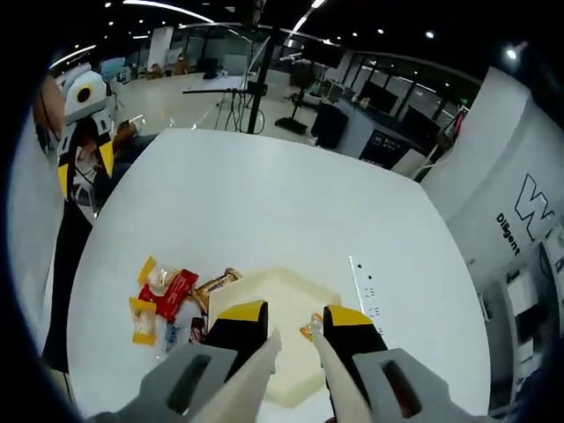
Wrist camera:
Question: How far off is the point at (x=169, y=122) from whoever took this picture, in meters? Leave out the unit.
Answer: 1.954

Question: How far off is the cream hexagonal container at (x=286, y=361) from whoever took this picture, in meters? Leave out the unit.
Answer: 0.210

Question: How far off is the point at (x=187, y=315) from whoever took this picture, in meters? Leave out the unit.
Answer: 0.212

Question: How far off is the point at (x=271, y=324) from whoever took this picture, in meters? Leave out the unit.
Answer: 0.244

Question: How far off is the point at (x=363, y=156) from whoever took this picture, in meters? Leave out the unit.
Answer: 2.046

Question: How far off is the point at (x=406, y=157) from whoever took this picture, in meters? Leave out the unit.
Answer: 1.965

